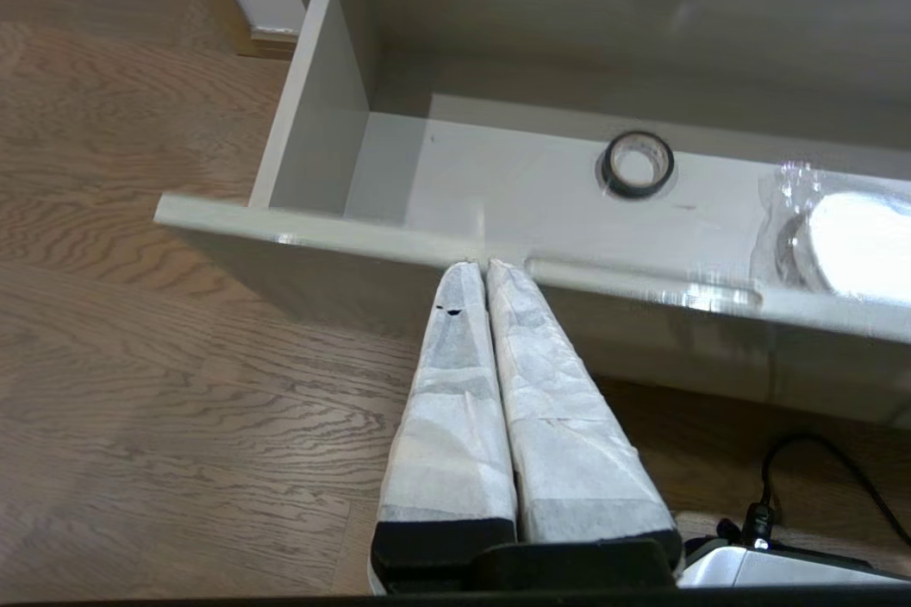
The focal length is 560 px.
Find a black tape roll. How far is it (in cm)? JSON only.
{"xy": [639, 142], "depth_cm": 54.3}
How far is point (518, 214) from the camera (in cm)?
53.8
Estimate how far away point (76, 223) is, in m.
1.047
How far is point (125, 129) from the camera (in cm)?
109.6
